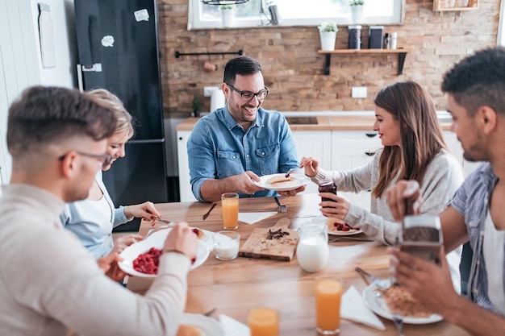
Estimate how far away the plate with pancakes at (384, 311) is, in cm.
115.2
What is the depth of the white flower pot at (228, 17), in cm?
414.8
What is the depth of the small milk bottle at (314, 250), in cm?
140.9
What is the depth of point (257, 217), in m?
1.92
